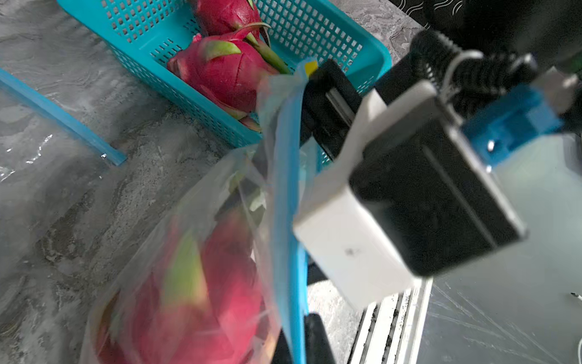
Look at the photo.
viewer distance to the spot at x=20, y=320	28.9 centimeters.
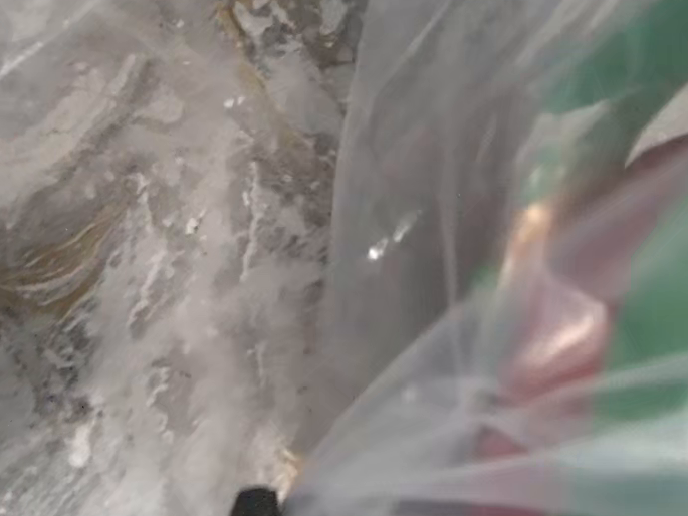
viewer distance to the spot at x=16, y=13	11.6 centimeters.
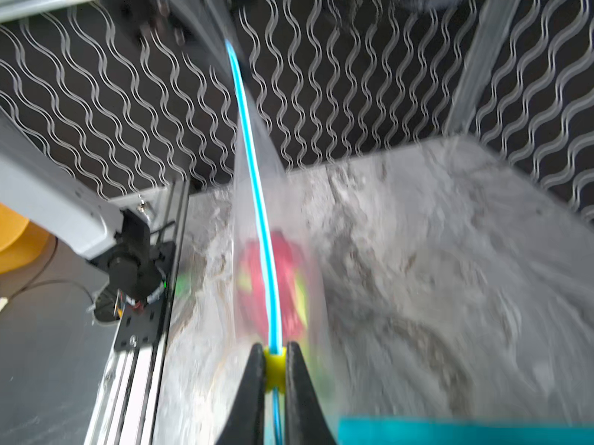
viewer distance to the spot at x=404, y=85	62.0 centimeters.
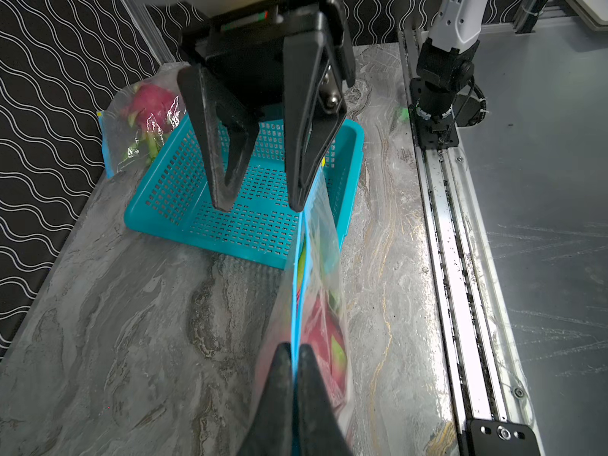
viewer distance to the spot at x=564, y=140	47.4 centimeters.
